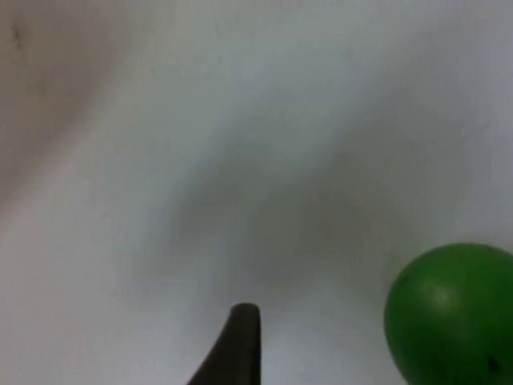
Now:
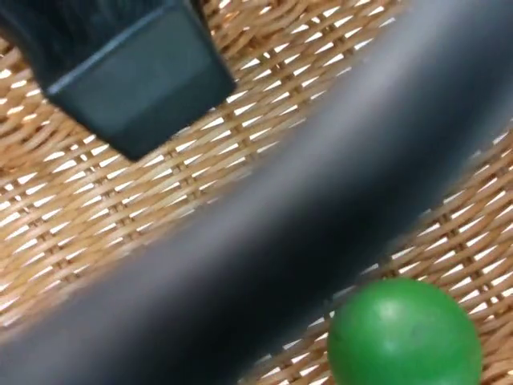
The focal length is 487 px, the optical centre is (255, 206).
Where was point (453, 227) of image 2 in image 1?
out of view
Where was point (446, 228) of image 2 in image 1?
out of view
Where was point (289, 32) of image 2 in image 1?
out of view
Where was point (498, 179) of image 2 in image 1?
out of view
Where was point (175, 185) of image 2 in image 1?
out of view
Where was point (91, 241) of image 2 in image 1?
out of view
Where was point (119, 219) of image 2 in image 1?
out of view
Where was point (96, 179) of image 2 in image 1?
out of view
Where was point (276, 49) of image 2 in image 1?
out of view
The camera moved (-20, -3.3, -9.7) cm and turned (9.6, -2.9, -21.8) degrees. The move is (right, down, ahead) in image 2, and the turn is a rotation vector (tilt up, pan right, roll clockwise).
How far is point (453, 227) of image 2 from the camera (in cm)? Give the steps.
Same point in image 1: out of view, so can't triangulate
Depth by eye: about 24.3 cm
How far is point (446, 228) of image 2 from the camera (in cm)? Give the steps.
Same point in image 1: out of view, so can't triangulate
Depth by eye: about 24.3 cm
